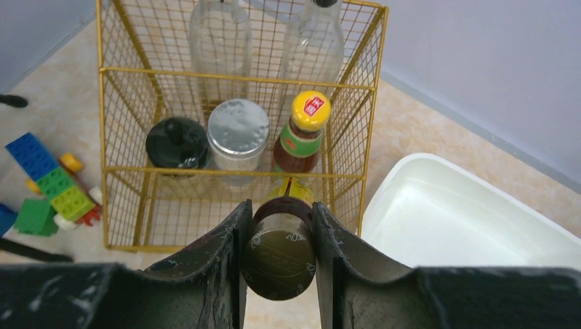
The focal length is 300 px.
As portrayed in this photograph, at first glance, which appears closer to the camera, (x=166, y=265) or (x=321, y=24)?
(x=166, y=265)

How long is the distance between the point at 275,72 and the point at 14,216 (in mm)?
425

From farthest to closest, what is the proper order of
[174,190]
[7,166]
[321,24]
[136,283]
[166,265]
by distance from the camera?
[7,166] → [174,190] → [321,24] → [166,265] → [136,283]

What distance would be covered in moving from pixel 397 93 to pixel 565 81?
23.4 centimetres

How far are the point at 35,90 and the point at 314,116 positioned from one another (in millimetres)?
459

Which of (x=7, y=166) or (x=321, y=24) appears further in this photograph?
(x=7, y=166)

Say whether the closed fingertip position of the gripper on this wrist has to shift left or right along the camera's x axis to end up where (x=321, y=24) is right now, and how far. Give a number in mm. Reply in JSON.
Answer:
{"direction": "right", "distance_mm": 29}

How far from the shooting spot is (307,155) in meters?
0.292

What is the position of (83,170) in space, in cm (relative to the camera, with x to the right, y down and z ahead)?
(-29.3, 0.5, 41.6)

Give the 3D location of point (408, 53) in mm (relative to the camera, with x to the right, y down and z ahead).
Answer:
(207, -197, 516)

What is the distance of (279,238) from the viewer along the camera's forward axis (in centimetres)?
10.0

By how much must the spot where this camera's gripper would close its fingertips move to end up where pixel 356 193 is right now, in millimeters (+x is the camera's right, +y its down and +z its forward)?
(79, 10, 187)

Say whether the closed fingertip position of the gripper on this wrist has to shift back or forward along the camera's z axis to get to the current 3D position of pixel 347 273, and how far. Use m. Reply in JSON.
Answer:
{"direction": "back", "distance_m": 0.115}

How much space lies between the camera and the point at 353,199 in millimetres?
344

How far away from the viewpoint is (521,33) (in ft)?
1.327

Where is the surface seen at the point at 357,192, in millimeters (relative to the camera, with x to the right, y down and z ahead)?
(75, 30, 333)

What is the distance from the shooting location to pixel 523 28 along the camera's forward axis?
1.303ft

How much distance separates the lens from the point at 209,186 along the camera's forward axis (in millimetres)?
372

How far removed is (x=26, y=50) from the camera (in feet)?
1.483

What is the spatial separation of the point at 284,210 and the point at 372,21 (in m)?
0.253

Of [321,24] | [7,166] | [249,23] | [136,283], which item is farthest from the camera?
[7,166]

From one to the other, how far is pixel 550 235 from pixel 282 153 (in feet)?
1.360

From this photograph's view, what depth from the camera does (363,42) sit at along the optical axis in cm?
32.4

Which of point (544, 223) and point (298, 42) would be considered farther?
point (544, 223)

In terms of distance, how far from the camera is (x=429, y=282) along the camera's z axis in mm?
33

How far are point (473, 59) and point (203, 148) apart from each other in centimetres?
44.0

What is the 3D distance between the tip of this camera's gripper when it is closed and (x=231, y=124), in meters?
0.145
